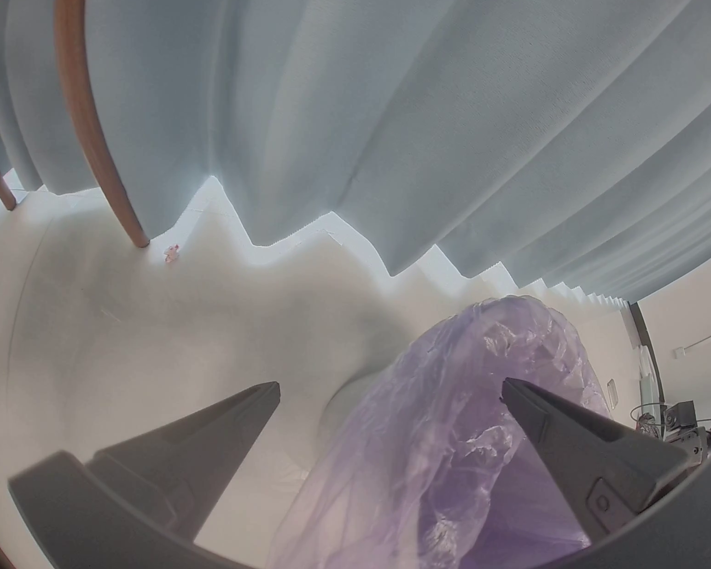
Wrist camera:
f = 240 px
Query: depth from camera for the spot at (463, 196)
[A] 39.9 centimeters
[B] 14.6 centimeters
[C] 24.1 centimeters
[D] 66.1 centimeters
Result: [C]
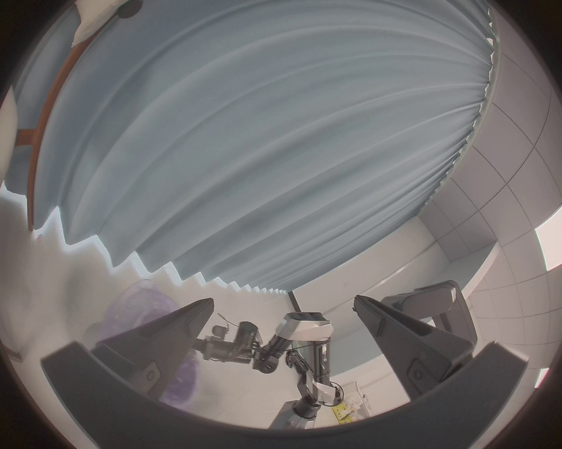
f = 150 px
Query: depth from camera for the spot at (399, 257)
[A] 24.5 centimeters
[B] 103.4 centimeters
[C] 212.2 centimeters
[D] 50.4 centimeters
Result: [C]
